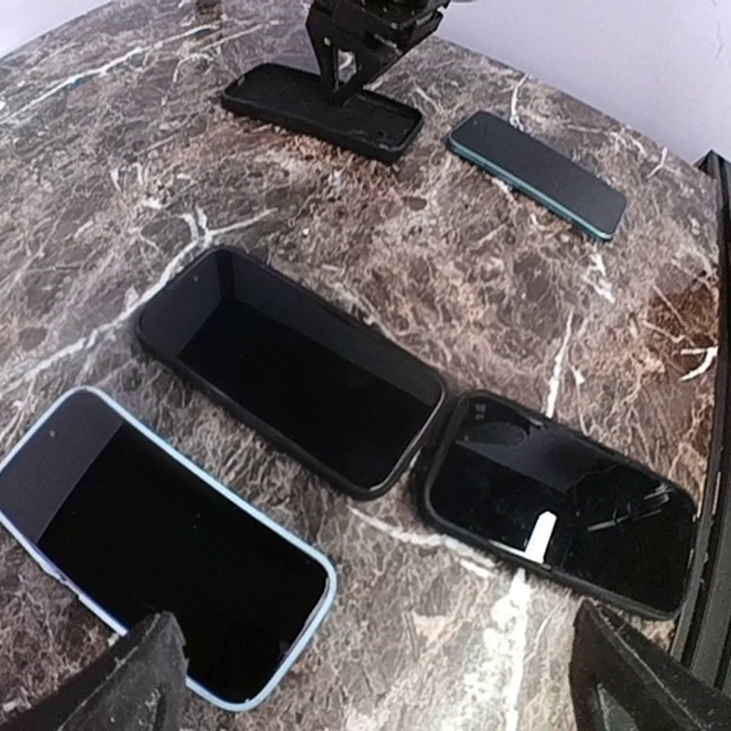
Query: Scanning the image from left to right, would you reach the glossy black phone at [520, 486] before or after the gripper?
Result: after
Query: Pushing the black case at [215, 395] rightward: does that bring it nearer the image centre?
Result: yes
